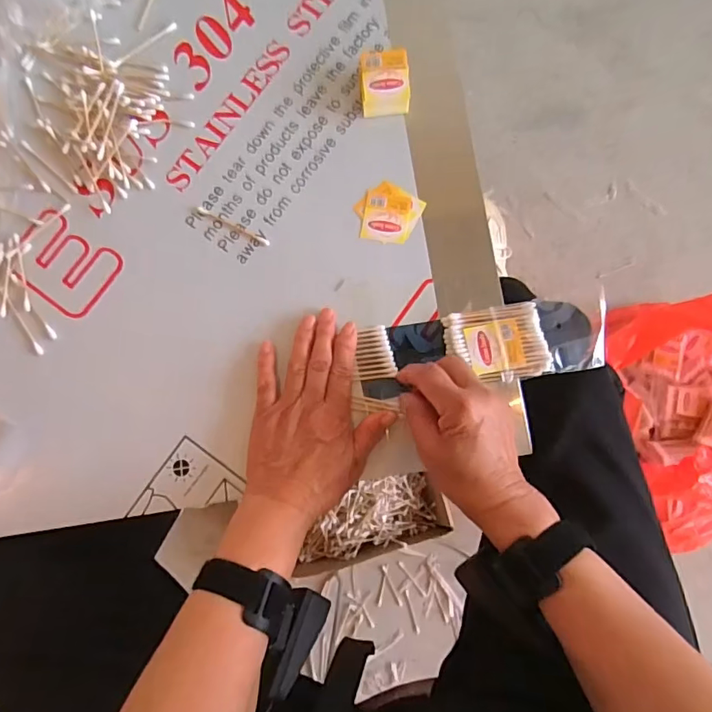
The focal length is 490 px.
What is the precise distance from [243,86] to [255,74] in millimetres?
15

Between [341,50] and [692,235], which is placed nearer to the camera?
[341,50]

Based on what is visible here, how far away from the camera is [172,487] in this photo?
1.355 feet

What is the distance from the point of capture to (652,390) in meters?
0.74

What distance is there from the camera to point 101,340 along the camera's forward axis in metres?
0.43

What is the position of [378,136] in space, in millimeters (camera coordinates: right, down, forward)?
(21, -198, 443)

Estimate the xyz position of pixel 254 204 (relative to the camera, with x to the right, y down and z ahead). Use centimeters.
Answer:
(-9.1, -13.5, 44.0)

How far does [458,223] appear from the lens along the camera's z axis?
1.431 ft

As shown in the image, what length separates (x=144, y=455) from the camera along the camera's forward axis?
1.378 feet

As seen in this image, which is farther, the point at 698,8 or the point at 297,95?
the point at 698,8

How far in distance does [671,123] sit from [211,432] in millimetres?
979

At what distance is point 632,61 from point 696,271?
0.41m

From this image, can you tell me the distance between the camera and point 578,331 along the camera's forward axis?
16.02 inches

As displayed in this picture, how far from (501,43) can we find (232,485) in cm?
94.5

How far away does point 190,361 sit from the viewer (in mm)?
431

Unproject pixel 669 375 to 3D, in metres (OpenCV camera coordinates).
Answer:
(0.465, 0.028, 0.731)

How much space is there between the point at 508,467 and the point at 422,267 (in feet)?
0.60

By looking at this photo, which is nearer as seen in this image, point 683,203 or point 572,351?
point 572,351

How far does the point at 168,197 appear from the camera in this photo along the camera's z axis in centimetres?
44.2

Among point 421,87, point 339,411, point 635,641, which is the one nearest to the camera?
point 635,641

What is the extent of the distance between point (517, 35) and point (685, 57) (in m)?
0.31

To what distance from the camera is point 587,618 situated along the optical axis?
291mm

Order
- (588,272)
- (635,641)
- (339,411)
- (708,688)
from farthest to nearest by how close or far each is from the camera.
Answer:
(588,272), (339,411), (635,641), (708,688)
